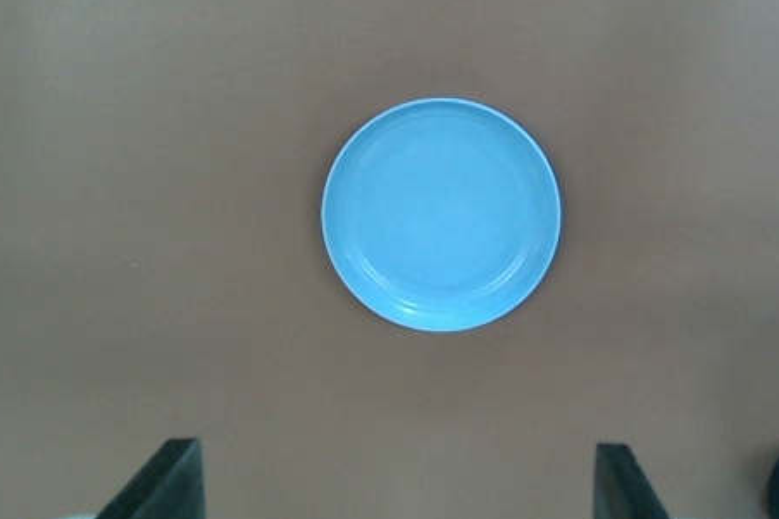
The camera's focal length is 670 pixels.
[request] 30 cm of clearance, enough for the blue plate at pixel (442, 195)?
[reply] Yes
